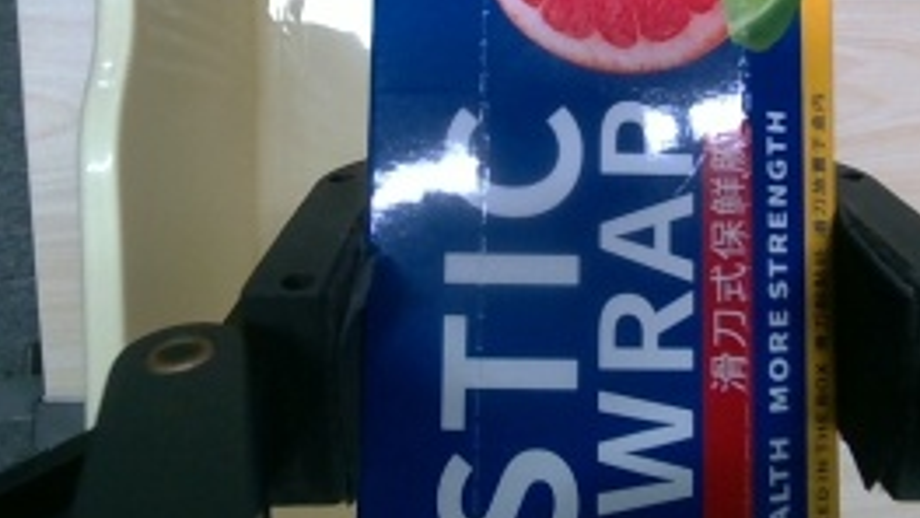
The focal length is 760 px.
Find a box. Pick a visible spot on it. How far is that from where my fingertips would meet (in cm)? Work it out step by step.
Where the fingertips would meet: pixel (579, 215), depth ≈ 11.4 cm
Box: pixel (599, 400), depth ≈ 8.1 cm
Forward = object depth − fingertip depth = 8.1 − 11.4 = -3.3 cm
Right of the fingertips ≈ 0.0 cm
Down from the fingertips ≈ 1.8 cm
Distance = √(forward² + right² + down²) = √((-3.3)² + 0.0² + 1.8²) = 3.8 cm
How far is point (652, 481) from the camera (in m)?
0.081
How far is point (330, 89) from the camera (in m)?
0.348
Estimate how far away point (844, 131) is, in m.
0.390
